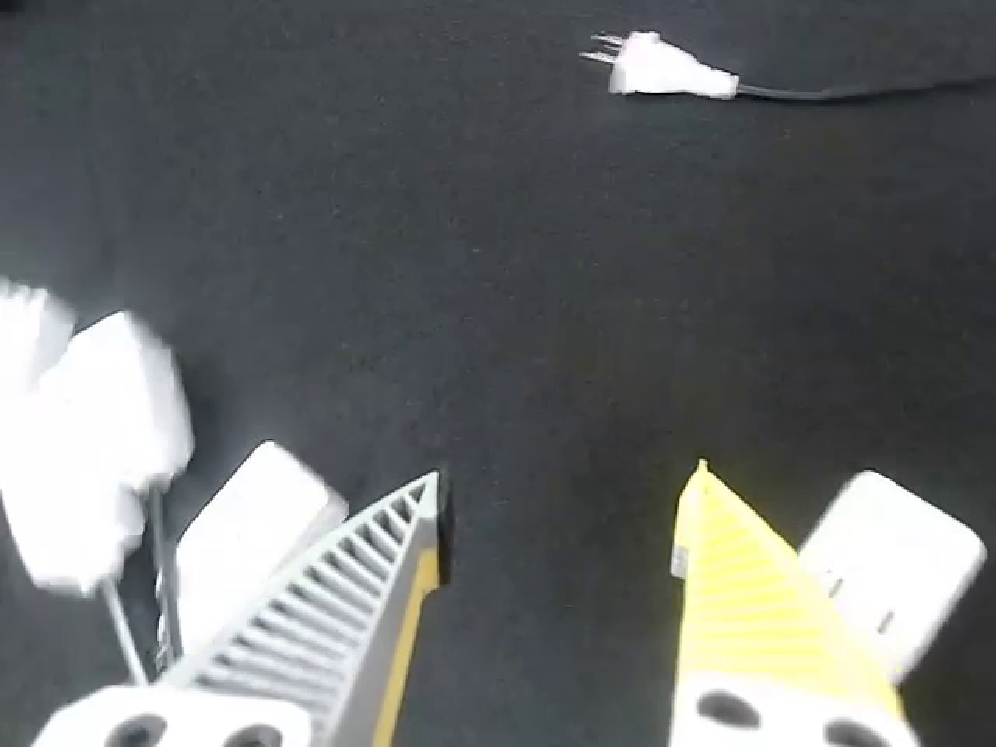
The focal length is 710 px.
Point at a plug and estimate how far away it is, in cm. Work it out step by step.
Position in the image: (648, 66)
Edge pixels: (658, 92), (661, 38)
Size in pixels = √((661 - 658)² + (92 - 38)²) = 54 px
True size ≈ 2.1 cm
Depth = focal length × true size / size in pixels = 710 × 2.1 / 54 = 27.6 cm
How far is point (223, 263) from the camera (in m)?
0.266
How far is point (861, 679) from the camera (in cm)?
7.9
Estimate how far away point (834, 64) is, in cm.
25.2
